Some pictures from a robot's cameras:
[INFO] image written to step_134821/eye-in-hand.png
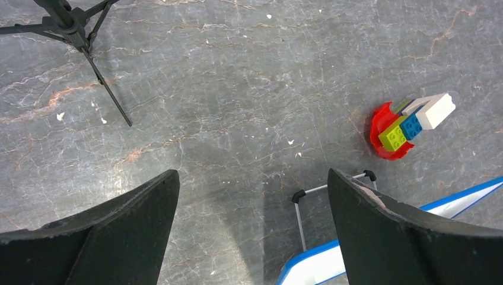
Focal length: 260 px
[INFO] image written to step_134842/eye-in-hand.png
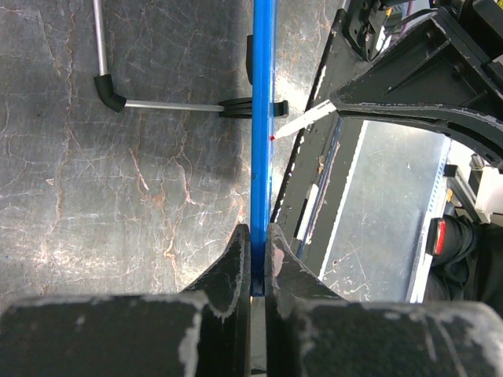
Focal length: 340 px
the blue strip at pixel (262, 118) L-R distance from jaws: Right by 0.2 cm
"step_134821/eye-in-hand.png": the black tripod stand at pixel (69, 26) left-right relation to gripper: Left
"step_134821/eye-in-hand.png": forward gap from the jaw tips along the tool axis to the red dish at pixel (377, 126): 21.9 cm
